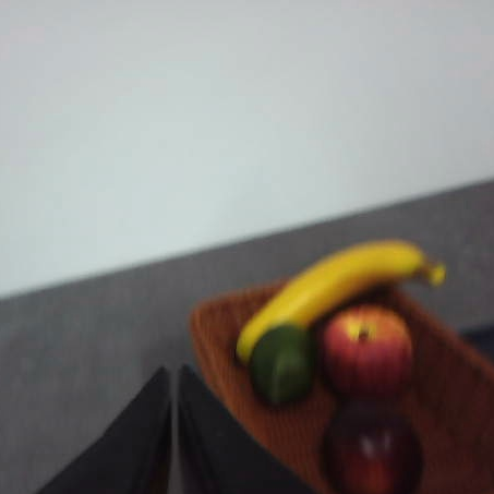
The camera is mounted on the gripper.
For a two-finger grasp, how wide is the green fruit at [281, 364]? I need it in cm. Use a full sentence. A grasp on the green fruit at [281, 364] requires a jaw opening of about 5.4 centimeters.
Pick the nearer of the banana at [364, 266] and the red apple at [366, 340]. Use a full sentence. When the banana at [364, 266] and the red apple at [366, 340] are compared by distance to the camera, the closer is the red apple.
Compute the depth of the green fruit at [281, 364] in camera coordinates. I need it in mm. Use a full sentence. The estimated depth of the green fruit at [281, 364] from the camera is 401 millimeters.
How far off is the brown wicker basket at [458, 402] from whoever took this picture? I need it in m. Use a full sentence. In camera coordinates, the brown wicker basket at [458, 402] has a depth of 0.362 meters.
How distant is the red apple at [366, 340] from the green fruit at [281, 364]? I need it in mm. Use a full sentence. The vector from the green fruit at [281, 364] to the red apple at [366, 340] has a length of 68 millimeters.
